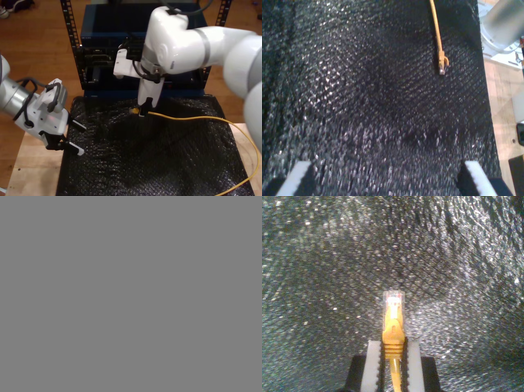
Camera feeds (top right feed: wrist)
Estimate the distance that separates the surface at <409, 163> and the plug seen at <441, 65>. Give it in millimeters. 176
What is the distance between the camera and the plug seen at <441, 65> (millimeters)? 404
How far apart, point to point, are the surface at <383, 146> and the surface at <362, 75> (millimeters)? 104
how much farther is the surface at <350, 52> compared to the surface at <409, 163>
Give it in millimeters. 57
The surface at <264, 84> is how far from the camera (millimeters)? 292
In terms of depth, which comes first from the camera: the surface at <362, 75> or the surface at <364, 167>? surface at <364, 167>
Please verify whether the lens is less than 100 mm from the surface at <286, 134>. Nope
